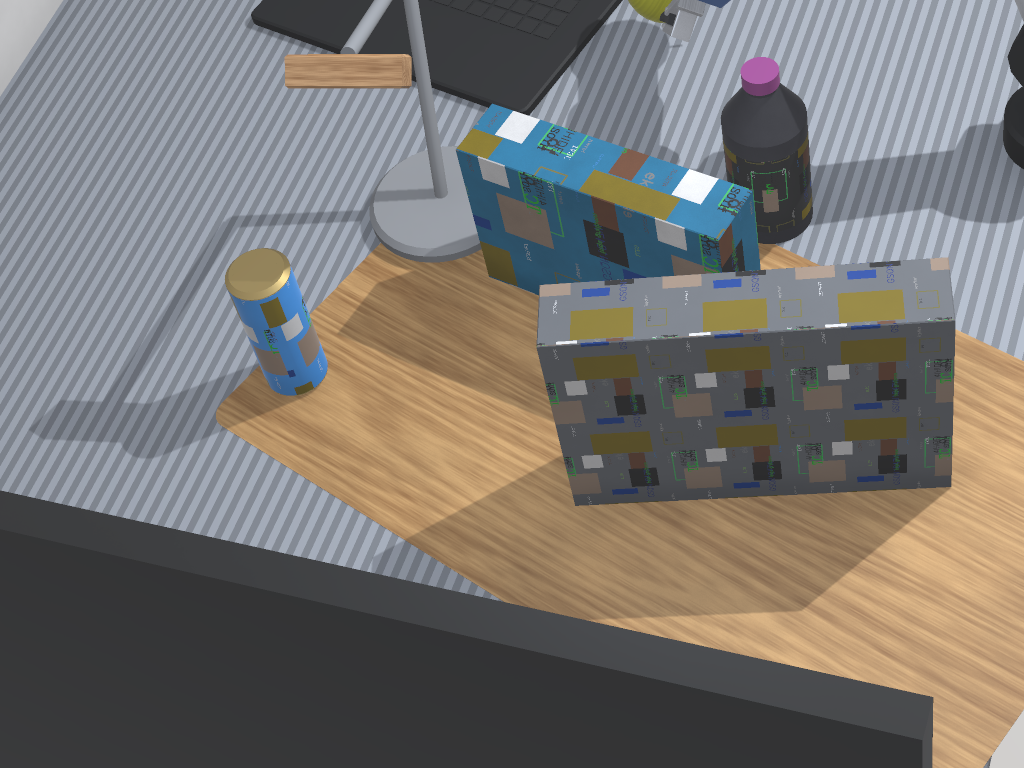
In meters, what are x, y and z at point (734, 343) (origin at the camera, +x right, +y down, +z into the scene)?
(0.153, -0.028, 1.364)

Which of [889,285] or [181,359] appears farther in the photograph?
[181,359]

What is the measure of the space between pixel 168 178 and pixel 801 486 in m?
0.681

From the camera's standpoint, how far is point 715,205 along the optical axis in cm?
148.7

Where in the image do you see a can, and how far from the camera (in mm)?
(276, 321), 1567 mm

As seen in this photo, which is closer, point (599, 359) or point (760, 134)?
point (599, 359)

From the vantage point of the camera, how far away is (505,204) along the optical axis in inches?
62.55

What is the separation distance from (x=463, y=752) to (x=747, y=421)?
0.531m

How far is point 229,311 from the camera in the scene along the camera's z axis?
5.630 ft

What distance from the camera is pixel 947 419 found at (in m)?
1.423

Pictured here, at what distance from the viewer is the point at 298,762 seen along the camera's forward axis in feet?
3.451

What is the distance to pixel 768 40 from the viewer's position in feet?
5.937

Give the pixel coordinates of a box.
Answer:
(752,381)

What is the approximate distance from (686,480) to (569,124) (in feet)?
1.399

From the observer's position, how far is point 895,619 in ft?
4.699

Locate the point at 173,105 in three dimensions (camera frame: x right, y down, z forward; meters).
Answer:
(-0.321, -0.264, 1.885)

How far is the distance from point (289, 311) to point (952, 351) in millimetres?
522

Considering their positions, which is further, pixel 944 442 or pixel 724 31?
pixel 724 31

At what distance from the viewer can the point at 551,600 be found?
4.883 ft
